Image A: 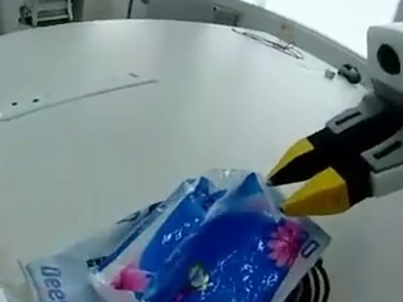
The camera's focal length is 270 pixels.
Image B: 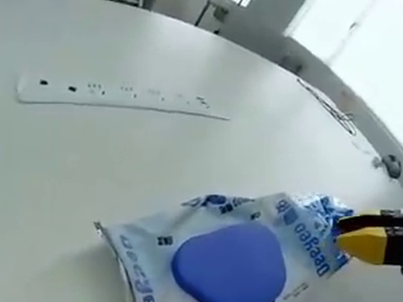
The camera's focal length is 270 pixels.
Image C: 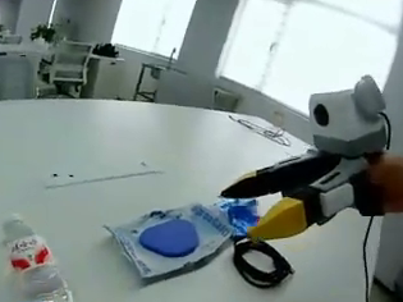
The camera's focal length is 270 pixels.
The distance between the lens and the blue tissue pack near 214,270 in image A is 161 mm.
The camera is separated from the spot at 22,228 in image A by 182 mm.
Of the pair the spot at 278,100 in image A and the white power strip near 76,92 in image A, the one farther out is the spot at 278,100 in image A.
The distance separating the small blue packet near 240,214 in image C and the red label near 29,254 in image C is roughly 428 mm.
